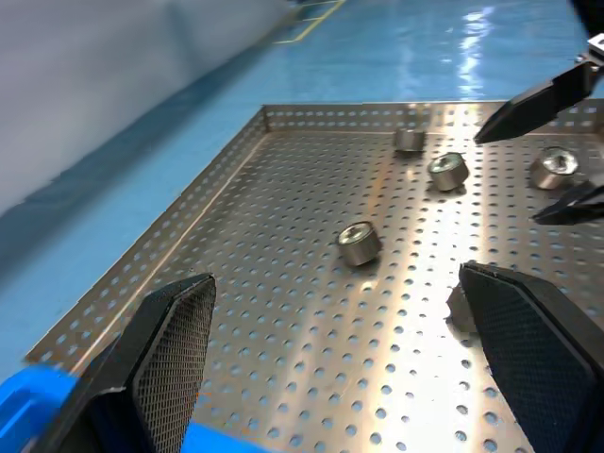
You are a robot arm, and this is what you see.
Let me know the depth of the point at 365,213. Reply in plain English. -> Its depth is about 36.5 centimetres.
Which lies at a shorter distance from the camera: the point at 283,166 or the point at 260,55? Reply in plain English. -> Pretty sure it's the point at 283,166.
What's the depth of the point at 602,198 in this frame? Reply in plain English. -> The point at 602,198 sits about 18.6 centimetres away.
